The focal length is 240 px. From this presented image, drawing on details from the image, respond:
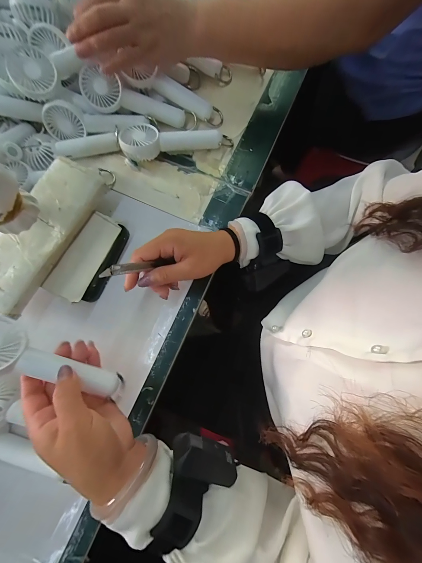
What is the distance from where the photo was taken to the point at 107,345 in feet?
1.117

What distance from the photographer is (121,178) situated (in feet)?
1.218

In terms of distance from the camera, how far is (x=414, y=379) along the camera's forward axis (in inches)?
6.26

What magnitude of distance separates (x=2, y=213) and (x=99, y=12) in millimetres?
267

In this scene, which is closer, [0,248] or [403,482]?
[403,482]

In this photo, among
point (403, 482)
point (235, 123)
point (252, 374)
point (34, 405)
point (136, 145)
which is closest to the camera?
point (403, 482)

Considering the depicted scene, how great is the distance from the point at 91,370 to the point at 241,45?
43.9cm

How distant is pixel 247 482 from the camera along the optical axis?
0.254m

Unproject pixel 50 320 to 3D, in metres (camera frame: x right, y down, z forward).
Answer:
(-0.219, 0.053, 0.330)

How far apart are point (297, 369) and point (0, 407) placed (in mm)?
331

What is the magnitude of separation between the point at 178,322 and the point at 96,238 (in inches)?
6.18

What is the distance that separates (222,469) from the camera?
0.780 ft

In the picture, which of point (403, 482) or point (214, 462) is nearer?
point (403, 482)

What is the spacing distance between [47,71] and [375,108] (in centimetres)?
60.6

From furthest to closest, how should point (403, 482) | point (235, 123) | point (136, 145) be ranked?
1. point (235, 123)
2. point (136, 145)
3. point (403, 482)

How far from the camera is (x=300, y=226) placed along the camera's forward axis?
307mm

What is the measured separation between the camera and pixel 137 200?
367mm

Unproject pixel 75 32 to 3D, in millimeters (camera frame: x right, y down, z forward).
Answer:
(-168, -309, 300)

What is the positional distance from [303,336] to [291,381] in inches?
1.91

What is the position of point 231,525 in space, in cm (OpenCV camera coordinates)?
(1.9, 22.5, 22.4)

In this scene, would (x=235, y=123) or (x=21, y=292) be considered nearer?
(x=21, y=292)

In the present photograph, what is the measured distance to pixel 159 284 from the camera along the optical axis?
0.919 feet

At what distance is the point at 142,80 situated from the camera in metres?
0.350
